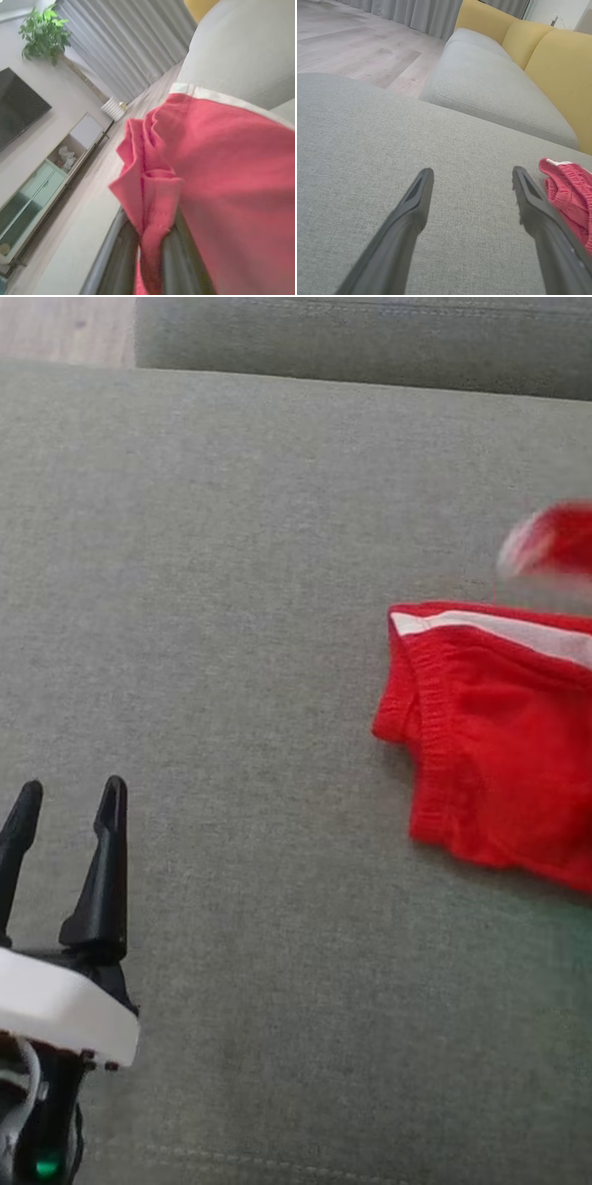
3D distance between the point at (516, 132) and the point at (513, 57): 165.4 cm
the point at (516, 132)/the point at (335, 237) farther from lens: the point at (516, 132)
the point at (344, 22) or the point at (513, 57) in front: the point at (513, 57)
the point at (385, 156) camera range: 25.0 cm
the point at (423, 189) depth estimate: 9.0 cm
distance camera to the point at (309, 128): 26.3 cm
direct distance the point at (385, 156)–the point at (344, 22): 267.7 cm
